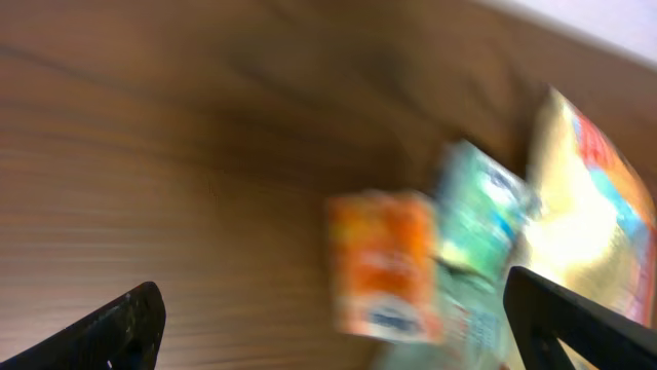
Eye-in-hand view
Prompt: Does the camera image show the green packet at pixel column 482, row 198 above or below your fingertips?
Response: above

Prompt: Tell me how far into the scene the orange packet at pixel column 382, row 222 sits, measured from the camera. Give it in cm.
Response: 18.2

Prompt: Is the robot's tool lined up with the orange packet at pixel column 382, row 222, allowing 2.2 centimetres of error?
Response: nope

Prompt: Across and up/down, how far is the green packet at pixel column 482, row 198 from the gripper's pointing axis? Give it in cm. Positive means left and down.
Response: (-9.6, 2.2)

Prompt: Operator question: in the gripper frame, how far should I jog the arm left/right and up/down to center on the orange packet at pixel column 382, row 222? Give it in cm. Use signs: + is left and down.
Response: (-3.1, 2.4)

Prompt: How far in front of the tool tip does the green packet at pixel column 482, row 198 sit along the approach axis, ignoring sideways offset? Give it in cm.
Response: 11.1

